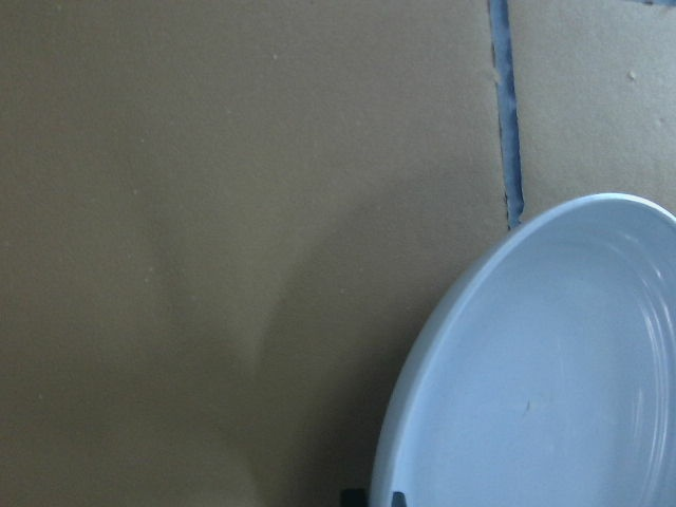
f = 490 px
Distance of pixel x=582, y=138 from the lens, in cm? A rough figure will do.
22 cm
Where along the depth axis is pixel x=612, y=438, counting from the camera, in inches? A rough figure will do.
9 in
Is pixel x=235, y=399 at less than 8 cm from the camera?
nope
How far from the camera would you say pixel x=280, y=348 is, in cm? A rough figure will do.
16 cm
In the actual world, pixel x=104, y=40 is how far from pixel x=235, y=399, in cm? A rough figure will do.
12 cm
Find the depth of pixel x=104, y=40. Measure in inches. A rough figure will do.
6 in
